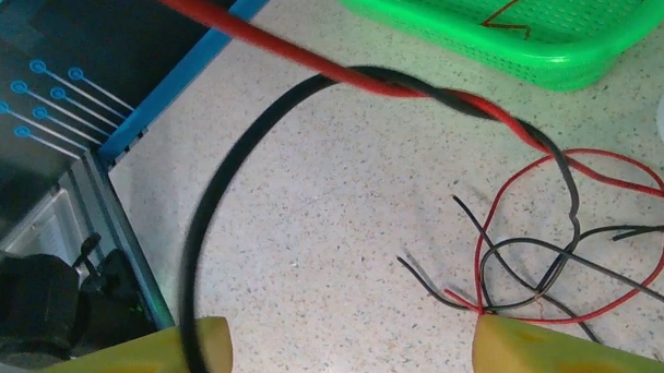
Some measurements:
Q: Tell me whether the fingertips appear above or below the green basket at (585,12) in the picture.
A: below
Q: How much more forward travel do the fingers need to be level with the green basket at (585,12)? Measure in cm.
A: 33.0 cm
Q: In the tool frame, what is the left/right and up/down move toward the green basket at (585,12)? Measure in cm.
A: 20.7 cm right / 4.0 cm up
